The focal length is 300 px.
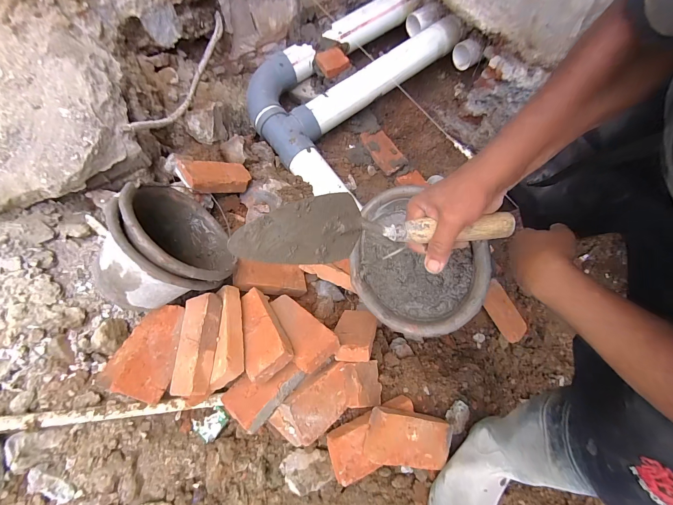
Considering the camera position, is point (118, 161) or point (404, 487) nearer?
point (404, 487)

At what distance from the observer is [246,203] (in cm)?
88.8

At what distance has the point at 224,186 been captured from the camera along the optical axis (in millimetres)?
801

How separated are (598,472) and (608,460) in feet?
0.076

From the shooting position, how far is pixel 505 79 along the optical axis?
103.1 centimetres

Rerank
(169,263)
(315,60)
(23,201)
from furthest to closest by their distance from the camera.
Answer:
(315,60) → (23,201) → (169,263)

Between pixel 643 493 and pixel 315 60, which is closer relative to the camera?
pixel 643 493

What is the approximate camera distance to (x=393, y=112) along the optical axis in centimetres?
128.3

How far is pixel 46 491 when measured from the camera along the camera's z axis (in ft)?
1.814

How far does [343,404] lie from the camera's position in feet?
2.100

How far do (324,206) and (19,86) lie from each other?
857mm

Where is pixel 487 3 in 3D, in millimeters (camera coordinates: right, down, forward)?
(471, -774, 946)

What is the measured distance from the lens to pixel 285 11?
118.6cm

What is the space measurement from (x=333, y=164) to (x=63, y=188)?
2.550ft

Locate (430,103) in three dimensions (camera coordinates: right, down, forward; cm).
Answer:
(41.4, -65.2, 133.3)

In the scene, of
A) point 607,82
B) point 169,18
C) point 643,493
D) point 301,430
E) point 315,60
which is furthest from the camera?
point 315,60

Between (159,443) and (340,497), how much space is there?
0.394m

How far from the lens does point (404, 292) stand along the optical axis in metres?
0.554

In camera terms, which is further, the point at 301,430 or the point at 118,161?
the point at 118,161

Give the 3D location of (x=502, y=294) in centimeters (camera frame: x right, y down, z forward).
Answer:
(53.8, 13.6, 98.3)

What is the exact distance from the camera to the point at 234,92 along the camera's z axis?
4.059ft

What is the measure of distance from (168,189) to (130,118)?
0.316m

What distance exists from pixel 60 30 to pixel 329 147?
79.0 cm
